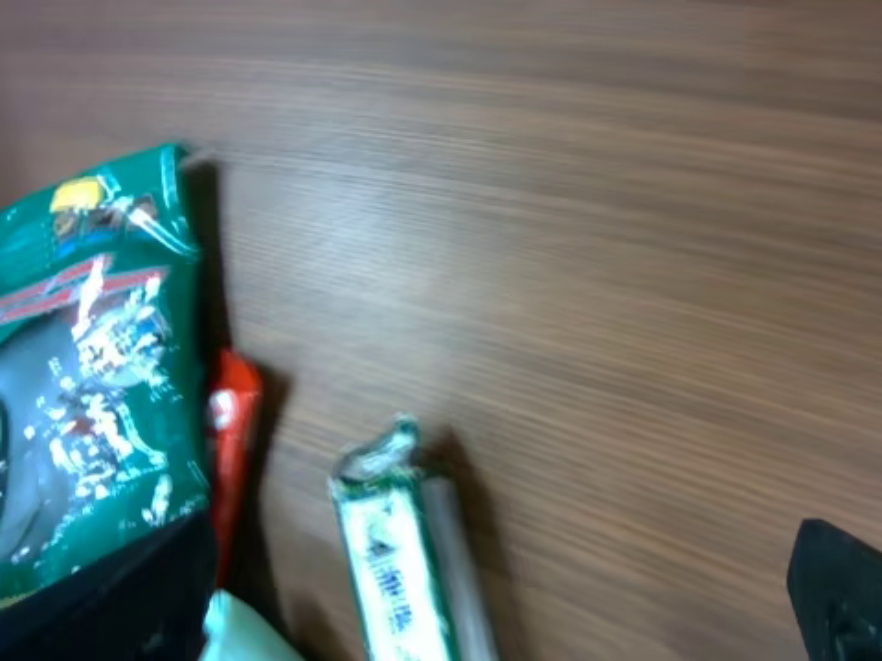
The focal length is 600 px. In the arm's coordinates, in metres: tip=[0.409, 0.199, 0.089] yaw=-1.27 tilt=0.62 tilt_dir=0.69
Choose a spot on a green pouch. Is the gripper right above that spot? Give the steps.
Green pouch: at (78, 300)
Where the gripper would land: (589, 478)
Offset right in the image ≈ -0.196 m
Offset up in the image ≈ 0.065 m
Image right, in the arm's axes = (cos(yaw), sin(yaw)) = (cos(-1.27), sin(-1.27)) = (0.296, -0.955)
Image up, in the arm's axes = (-sin(yaw), cos(yaw)) = (0.955, 0.296)
Move = offset right × image right + offset up × image up = -0.196 × (0.296, -0.955) + 0.065 × (0.955, 0.296) = (0.004, 0.206) m
Target = tip + move = (0.409, 0.199) + (0.004, 0.206) = (0.413, 0.405) m
Distance to move = √(0.004² + 0.206²) = 0.206 m
Lined up (within 0.02 m)? 0.206 ≥ 0.02, so no
